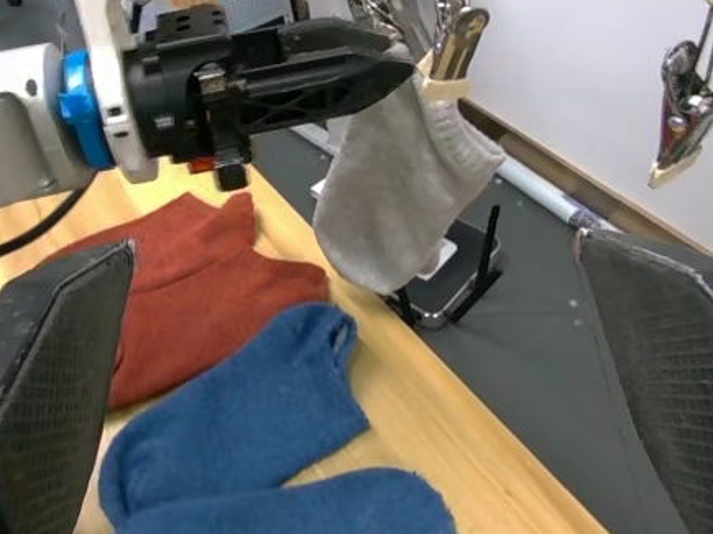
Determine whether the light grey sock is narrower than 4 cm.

No.

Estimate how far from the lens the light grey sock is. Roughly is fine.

Approximately 34 cm.

